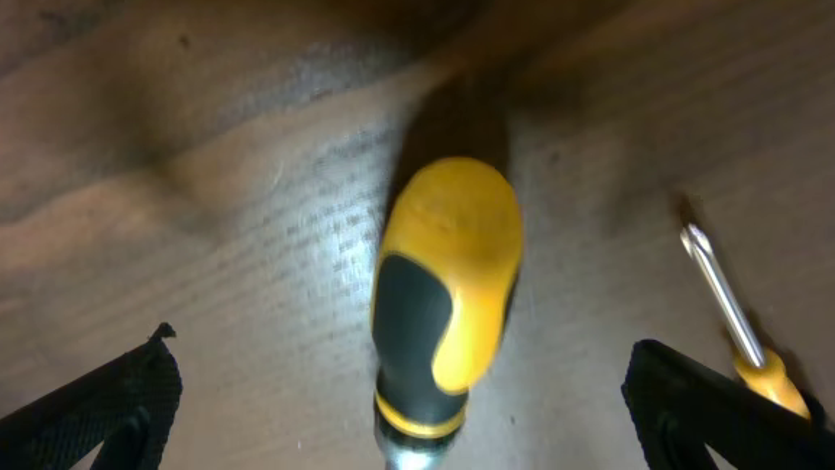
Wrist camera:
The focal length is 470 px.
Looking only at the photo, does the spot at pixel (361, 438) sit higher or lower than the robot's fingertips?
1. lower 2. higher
1.
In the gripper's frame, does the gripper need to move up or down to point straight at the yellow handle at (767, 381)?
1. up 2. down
2.
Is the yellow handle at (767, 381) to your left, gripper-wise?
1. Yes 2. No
2.
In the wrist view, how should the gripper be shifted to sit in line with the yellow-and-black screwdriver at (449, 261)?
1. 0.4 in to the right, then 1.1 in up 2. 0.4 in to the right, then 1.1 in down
1.
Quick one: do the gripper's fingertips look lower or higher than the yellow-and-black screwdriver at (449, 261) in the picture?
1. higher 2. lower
2.
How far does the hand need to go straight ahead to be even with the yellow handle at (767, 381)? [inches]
0.8 in
